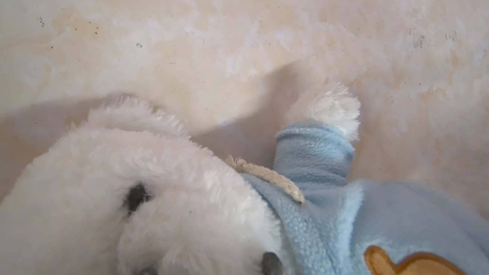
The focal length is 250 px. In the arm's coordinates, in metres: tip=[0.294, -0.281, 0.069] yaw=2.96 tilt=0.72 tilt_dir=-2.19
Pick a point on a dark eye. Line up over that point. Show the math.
Dark eye: at (137, 195)
Where the gripper would land: (207, 272)
Gap right in the picture: about -0.026 m
Gap up in the picture: about 0.028 m
Picture right, in the arm's axes = (cos(yaw), sin(yaw)) = (cos(2.96), sin(2.96)) = (-0.984, 0.181)
Picture up, in the arm's axes = (-sin(yaw), cos(yaw)) = (-0.181, -0.984)
Move = gap right * picture right + gap up * picture up = -0.026 * (-0.984, 0.181) + 0.028 * (-0.181, -0.984) = (0.021, -0.032) m
New position = tip + move = (0.294, -0.281) + (0.021, -0.032) = (0.315, -0.313) m
Distance to move = sqrt(0.021^2 + (-0.032)^2) = 0.038 m
Already lined up (within 0.02 m)? 0.038 >= 0.02, so no
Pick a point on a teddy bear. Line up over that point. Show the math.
Teddy bear: at (165, 192)
Where the gripper would land: (207, 272)
Gap right in the picture: about -0.017 m
Gap up in the picture: about 0.028 m
Picture right, in the arm's axes = (cos(yaw), sin(yaw)) = (cos(2.96), sin(2.96)) = (-0.984, 0.181)
Picture up, in the arm's axes = (-sin(yaw), cos(yaw)) = (-0.181, -0.984)
Move = gap right * picture right + gap up * picture up = -0.017 * (-0.984, 0.181) + 0.028 * (-0.181, -0.984) = (0.012, -0.031) m
New position = tip + move = (0.294, -0.281) + (0.012, -0.031) = (0.306, -0.312) m
Distance to move = sqrt(0.012^2 + (-0.031)^2) = 0.033 m
Already lined up (within 0.02 m)? 0.033 >= 0.02, so no
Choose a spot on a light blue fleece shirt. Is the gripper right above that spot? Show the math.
Light blue fleece shirt: at (400, 217)
Where the gripper would land: (207, 272)
Gap right in the picture: about 0.079 m
Gap up in the picture: about 0.018 m
Picture right, in the arm's axes = (cos(yaw), sin(yaw)) = (cos(2.96), sin(2.96)) = (-0.984, 0.181)
Picture up, in the arm's axes = (-sin(yaw), cos(yaw)) = (-0.181, -0.984)
Move = gap right * picture right + gap up * picture up = 0.079 * (-0.984, 0.181) + 0.018 * (-0.181, -0.984) = (-0.081, -0.003) m
New position = tip + move = (0.294, -0.281) + (-0.081, -0.003) = (0.213, -0.284) m
Distance to move = sqrt((-0.081)^2 + (-0.003)^2) = 0.081 m
Lined up (within 0.02 m)? 0.081 >= 0.02, so no
